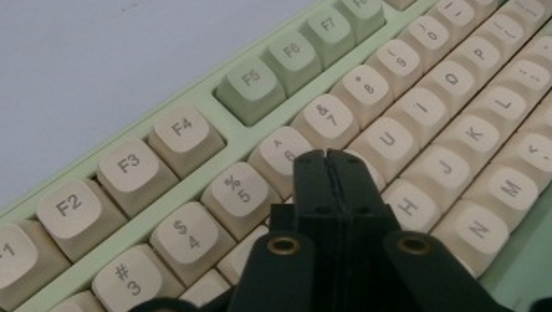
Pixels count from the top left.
Operator: Straight-line distance, the surface at (459, 128) to the surface at (529, 53), in mm? Just the number.
Robot: 52
Operator: Need depth of the surface at (38, 267) from the camera. Report lengths in mm. Just the number.
Robot: 102
Operator: Can you tell how far the surface at (394, 177) is from the camera, in mm? Just the number.
Robot: 126
Operator: How far are the surface at (255, 271) and the surface at (341, 114) from each other, in mm? Just the number.
Robot: 77
Operator: Give the 3D distance separating the surface at (525, 134) and the surface at (394, 177). Report lengths in mm. Just the number.
Robot: 50
Operator: For this image, determine the depth of the surface at (525, 134). Report lengths in mm. Just the number.
Robot: 131
Operator: Which is more close to camera, the surface at (255, 271) or the surface at (459, 128)?
Robot: surface at (255, 271)
